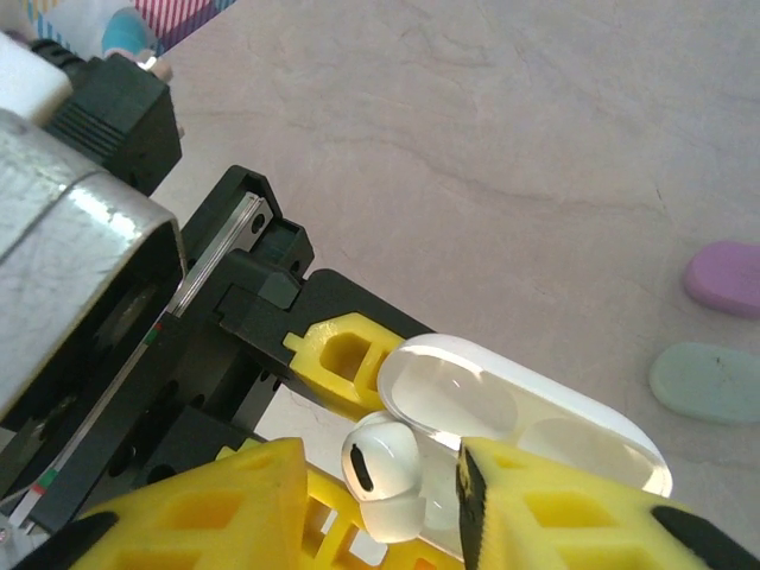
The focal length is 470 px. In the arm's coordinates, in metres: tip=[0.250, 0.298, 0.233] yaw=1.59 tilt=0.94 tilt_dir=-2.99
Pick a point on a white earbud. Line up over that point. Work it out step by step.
White earbud: pixel (381, 462)
Going straight down, the gripper lands at: (381, 462)
Offset right in the picture ≈ 0.000 m
Offset up in the picture ≈ 0.000 m
Picture right, in the arm's axes = (cos(yaw), sin(yaw)) = (cos(1.59), sin(1.59)) = (-0.019, 1.000)
Picture up, in the arm's axes = (-sin(yaw), cos(yaw)) = (-1.000, -0.019)
Move = offset right · picture right + offset up · picture up = 0.000 · (-0.019, 1.000) + 0.000 · (-1.000, -0.019) = (0.000, 0.000) m
Goal = tip + move = (0.250, 0.298) + (0.000, 0.000) = (0.250, 0.298) m
Length of the move = √(0.000² + 0.000²) = 0.000 m
Lined up before moving (within 0.02 m)? 0.000 < 0.02, so yes
